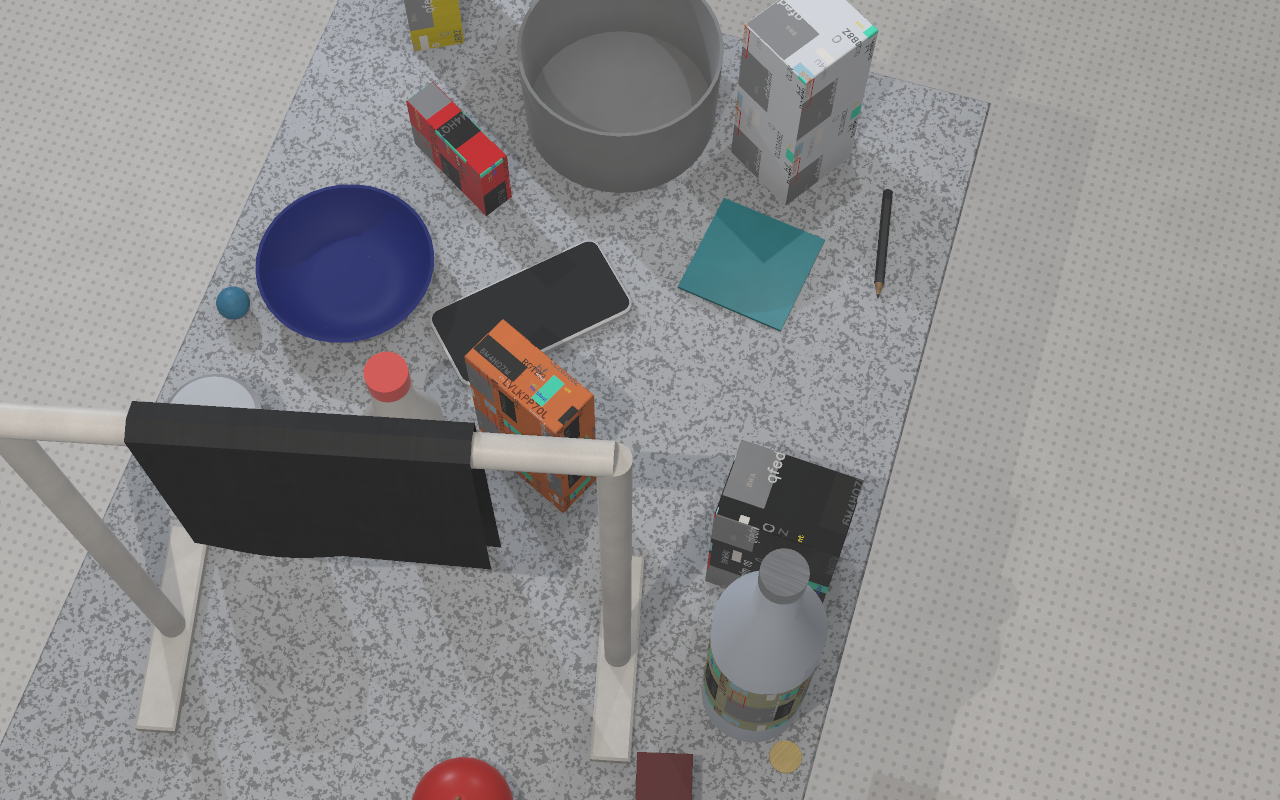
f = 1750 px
Is the pencil @ x=883, y=240 at less than 400cm from the camera? Answer: Yes.
Camera-to-ball @ x=233, y=303 range (cm)? Digits only. Answer: 142
Quick one: depth of the coin @ x=785, y=756 (cm)? Digits only. Answer: 130
What's the camera's distance to pixel x=169, y=623 (cm)? Digits only. Answer: 130
